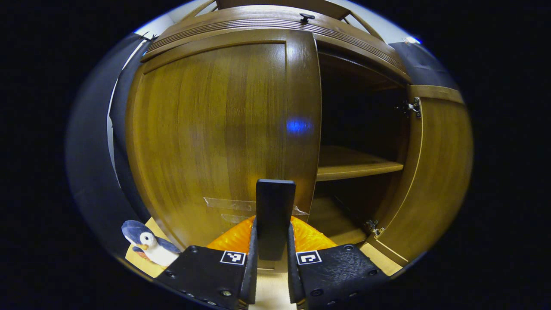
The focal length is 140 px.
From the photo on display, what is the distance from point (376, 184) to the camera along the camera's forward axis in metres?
0.298

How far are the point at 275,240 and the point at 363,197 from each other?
368 millimetres

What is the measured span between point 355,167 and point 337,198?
422 mm

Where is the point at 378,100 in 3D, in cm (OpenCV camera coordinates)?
(27.3, -16.7, 25.6)

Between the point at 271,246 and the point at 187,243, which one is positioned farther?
the point at 187,243

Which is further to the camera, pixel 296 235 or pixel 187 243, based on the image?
pixel 187 243

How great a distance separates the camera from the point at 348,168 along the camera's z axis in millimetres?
176

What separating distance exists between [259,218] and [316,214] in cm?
40.6

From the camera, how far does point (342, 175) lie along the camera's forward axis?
0.519 ft

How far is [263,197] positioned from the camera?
4.19 inches

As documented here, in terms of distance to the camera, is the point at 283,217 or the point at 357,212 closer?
the point at 283,217

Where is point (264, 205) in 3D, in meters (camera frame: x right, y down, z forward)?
(-0.008, 0.046, 0.108)

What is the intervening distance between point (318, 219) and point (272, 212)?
0.389 meters

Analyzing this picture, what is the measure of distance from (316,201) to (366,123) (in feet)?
1.283

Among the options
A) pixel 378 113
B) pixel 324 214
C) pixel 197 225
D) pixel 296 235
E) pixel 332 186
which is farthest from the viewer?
pixel 332 186

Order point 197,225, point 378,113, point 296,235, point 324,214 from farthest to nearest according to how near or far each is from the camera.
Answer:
point 324,214
point 378,113
point 197,225
point 296,235

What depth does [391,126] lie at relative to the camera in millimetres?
233

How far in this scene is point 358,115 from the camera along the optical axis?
13.81 inches

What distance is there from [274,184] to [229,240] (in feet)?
0.209

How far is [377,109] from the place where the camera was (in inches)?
10.60

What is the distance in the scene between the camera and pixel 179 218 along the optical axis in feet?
0.533

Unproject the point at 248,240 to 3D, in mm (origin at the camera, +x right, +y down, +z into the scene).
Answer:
(-20, 74, 88)

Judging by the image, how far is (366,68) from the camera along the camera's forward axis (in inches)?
5.67
